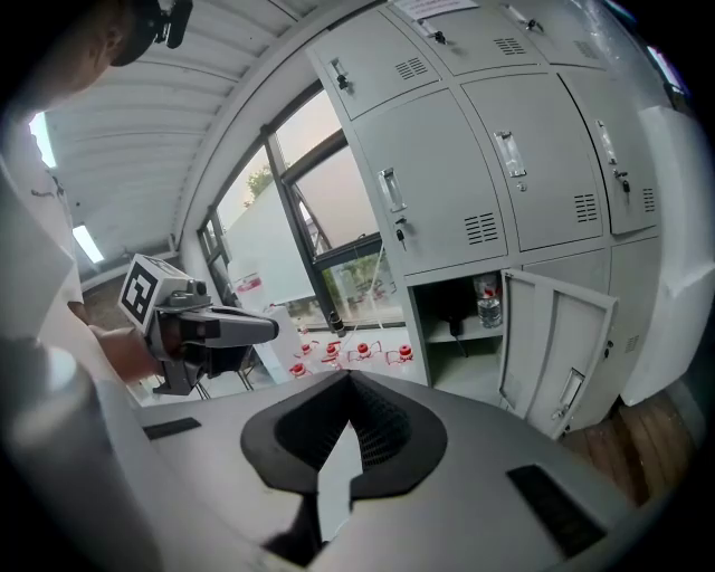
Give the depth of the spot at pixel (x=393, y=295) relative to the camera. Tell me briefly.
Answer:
1.42 m from the camera.
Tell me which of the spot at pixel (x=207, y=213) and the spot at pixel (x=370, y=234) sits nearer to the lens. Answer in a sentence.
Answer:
The spot at pixel (x=370, y=234) is closer.
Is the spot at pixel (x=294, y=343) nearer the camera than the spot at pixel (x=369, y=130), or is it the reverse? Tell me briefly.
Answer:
The spot at pixel (x=369, y=130), by the look of it.
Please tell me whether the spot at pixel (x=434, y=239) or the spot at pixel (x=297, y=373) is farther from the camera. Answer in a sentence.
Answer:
The more distant is the spot at pixel (x=297, y=373).
